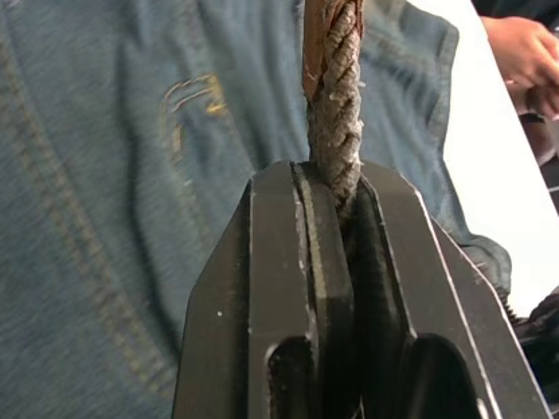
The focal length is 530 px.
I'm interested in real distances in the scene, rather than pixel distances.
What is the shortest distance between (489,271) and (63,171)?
0.955 ft

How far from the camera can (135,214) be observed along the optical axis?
0.176 m

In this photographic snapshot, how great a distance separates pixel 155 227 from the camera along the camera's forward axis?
17.9 centimetres

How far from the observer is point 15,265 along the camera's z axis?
146 millimetres

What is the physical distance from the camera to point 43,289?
149mm

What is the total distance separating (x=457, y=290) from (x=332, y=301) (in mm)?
15

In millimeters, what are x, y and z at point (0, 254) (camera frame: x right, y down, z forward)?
(-76, 12, 144)

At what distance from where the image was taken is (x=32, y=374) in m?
0.141

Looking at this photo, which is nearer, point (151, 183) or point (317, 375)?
point (317, 375)

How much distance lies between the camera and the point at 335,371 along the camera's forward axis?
0.212 ft

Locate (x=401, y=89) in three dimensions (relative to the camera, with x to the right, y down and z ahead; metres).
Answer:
(0.086, -0.086, 0.371)

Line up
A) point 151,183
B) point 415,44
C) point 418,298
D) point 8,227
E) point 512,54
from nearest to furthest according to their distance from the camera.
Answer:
point 418,298 < point 8,227 < point 151,183 < point 415,44 < point 512,54

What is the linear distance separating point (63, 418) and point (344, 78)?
0.121 metres

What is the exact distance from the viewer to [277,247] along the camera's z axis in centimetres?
6.6

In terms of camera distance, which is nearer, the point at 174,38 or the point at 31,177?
the point at 31,177

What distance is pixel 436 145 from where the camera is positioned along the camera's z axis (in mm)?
395

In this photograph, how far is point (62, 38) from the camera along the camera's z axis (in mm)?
173

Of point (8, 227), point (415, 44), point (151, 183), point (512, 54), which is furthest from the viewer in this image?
point (512, 54)

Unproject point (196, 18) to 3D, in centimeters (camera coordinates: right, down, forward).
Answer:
(-3.7, -8.4, 22.7)

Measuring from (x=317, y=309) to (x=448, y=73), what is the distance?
1.300 ft

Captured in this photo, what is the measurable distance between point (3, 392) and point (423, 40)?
363 mm

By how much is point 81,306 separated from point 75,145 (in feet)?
0.167

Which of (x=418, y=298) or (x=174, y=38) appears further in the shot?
(x=174, y=38)
